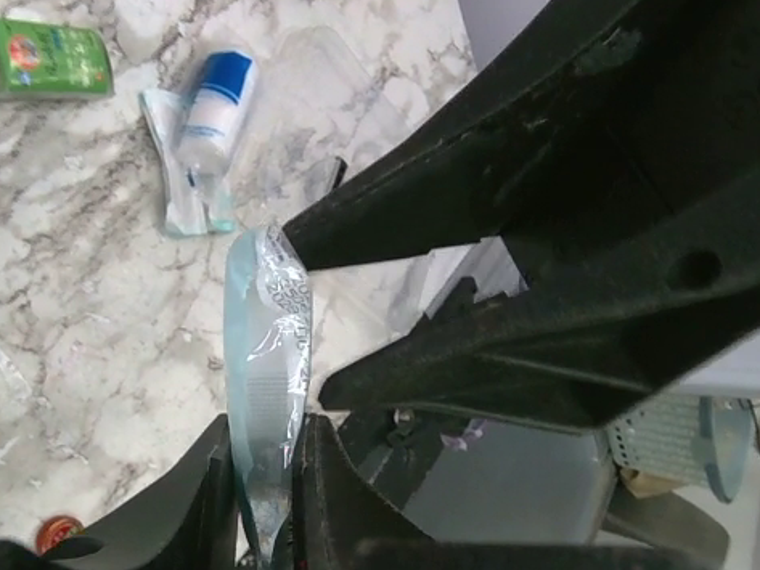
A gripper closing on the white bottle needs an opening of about 3 centimetres.
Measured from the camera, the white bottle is 37 centimetres away.
